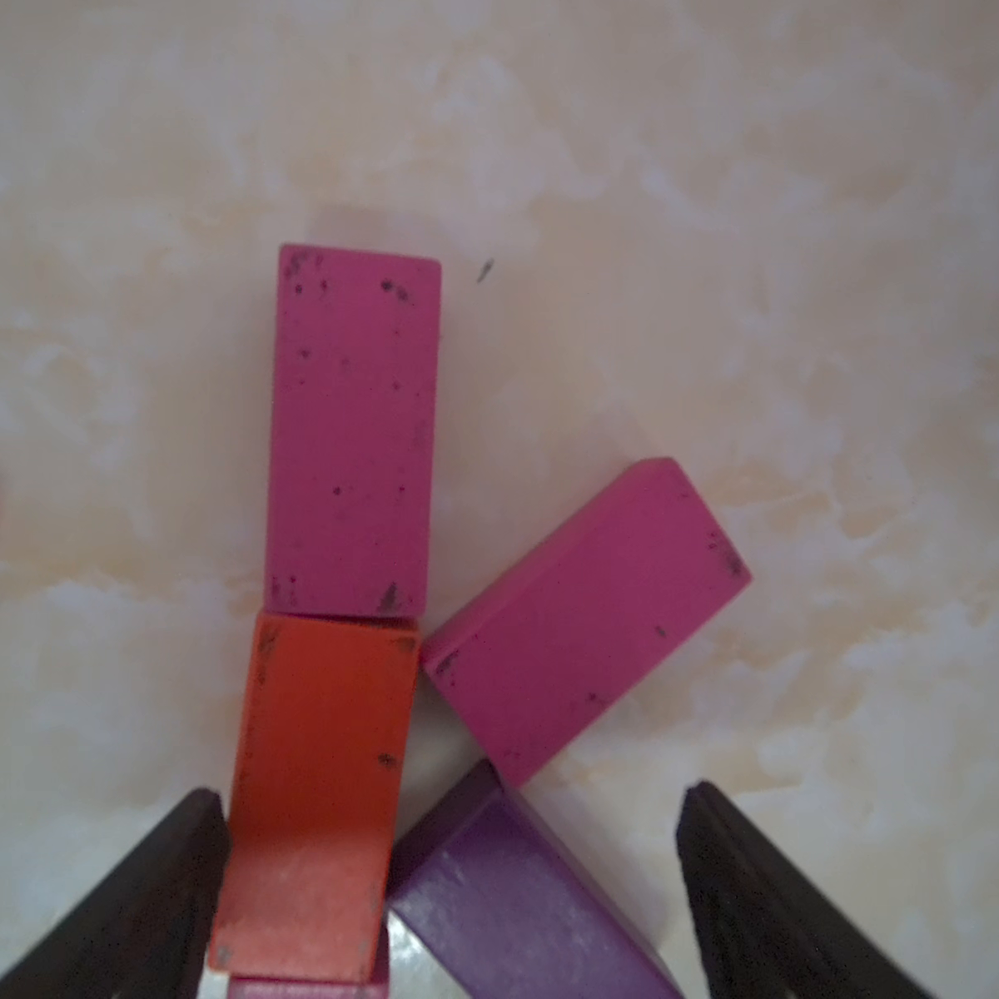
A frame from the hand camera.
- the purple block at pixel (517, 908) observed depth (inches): 4.2
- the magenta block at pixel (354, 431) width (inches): 1.1
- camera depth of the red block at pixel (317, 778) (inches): 4.0
